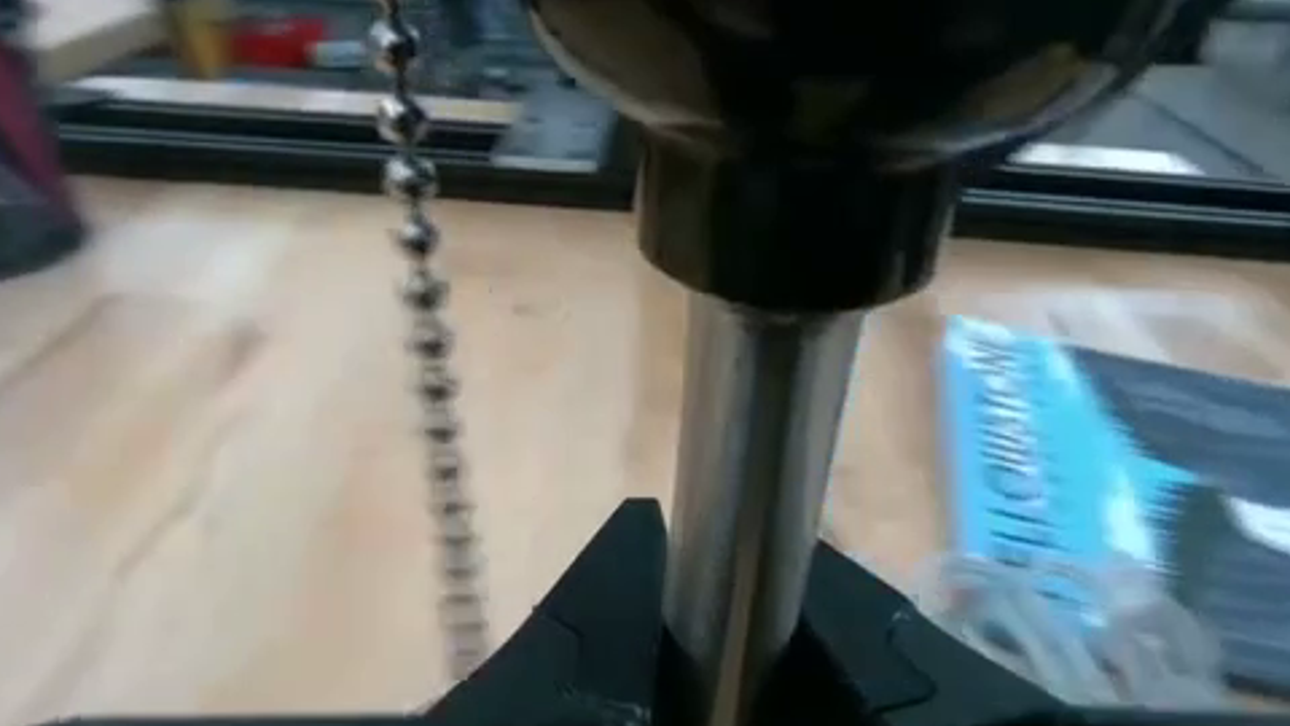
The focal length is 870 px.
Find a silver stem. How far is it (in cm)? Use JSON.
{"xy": [769, 361], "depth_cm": 6.3}
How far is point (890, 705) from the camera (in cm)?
6.0
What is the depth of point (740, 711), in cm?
7.5
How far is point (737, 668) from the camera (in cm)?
7.3
